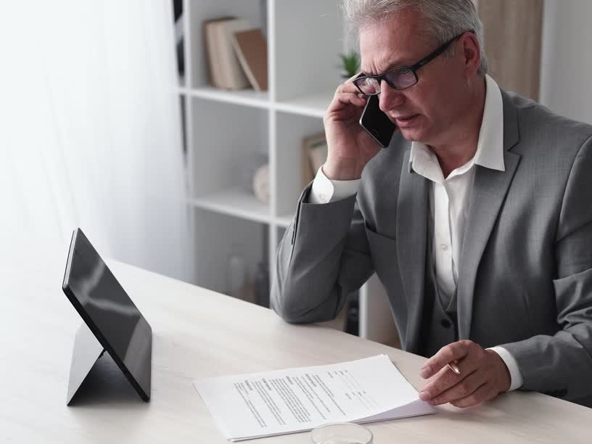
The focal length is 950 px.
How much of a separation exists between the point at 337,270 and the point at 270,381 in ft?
1.29

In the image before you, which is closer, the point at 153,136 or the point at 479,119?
the point at 479,119

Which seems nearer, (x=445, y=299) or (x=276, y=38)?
(x=445, y=299)

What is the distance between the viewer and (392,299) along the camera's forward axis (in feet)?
6.49

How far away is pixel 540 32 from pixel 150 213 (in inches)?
60.1

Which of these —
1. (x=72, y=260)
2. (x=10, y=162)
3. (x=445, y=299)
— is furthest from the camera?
(x=10, y=162)

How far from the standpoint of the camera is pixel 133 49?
11.2 ft

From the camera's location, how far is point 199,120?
11.8ft

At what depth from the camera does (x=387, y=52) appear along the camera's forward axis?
5.61 ft

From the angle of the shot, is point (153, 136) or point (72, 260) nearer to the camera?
point (72, 260)

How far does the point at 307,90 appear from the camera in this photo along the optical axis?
339 cm

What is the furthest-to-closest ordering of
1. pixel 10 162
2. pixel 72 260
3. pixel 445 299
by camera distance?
1. pixel 10 162
2. pixel 445 299
3. pixel 72 260

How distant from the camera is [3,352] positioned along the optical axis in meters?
1.68

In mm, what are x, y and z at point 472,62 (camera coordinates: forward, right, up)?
(1775, 325, 293)

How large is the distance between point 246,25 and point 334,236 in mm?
1907

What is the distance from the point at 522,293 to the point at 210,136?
6.83 ft

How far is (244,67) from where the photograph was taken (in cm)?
346

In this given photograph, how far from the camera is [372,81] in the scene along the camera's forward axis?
175 cm

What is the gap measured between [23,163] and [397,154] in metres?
1.59

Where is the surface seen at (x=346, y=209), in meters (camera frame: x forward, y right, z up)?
(1.84, 0.10, 0.02)

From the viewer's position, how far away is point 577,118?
306 cm

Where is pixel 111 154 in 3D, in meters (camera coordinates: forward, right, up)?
(3.41, -0.66, 0.24)

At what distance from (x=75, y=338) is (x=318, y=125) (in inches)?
75.2
